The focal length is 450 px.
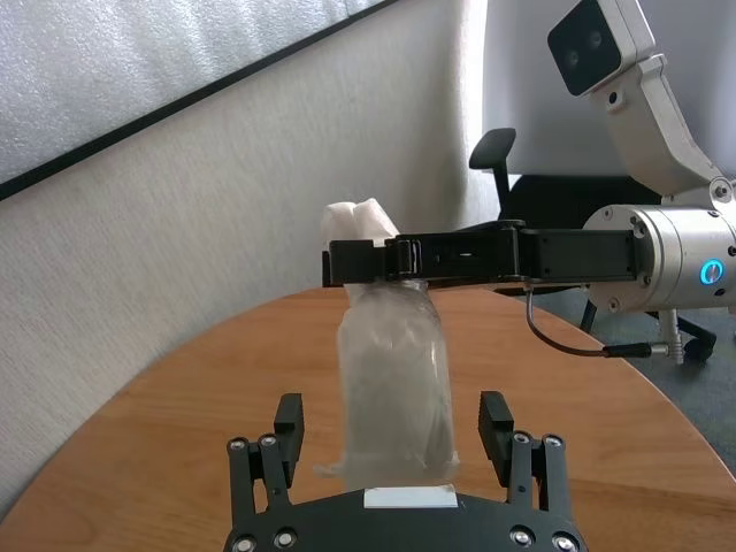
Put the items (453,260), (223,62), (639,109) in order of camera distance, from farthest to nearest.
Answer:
(223,62) > (639,109) > (453,260)

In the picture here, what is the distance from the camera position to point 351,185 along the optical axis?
0.846m

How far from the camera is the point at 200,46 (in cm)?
50.9

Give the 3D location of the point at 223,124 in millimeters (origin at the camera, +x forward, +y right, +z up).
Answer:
(579, -179, 201)

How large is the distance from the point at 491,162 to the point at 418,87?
28.5cm

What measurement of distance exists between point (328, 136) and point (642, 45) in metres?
0.587

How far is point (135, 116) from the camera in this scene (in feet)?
1.498

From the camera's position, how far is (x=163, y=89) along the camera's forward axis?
478 millimetres

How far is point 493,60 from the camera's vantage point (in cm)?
117.2

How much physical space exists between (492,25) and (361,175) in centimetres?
60.6

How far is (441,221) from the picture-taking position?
1245mm

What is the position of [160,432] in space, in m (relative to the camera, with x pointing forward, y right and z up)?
(0.449, -0.203, -0.152)

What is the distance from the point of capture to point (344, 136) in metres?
0.803

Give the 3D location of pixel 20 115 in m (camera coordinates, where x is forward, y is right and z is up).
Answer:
(0.375, -0.287, 0.138)

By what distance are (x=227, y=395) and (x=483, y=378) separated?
260mm

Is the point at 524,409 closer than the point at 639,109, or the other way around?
the point at 639,109

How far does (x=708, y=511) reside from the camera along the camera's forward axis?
293mm

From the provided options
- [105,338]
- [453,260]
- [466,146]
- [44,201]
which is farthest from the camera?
[466,146]

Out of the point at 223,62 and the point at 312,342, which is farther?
the point at 223,62

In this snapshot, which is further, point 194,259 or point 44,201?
point 194,259

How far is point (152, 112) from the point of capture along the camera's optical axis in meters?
0.466

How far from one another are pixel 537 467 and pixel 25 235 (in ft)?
1.523

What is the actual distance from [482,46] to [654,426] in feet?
3.784
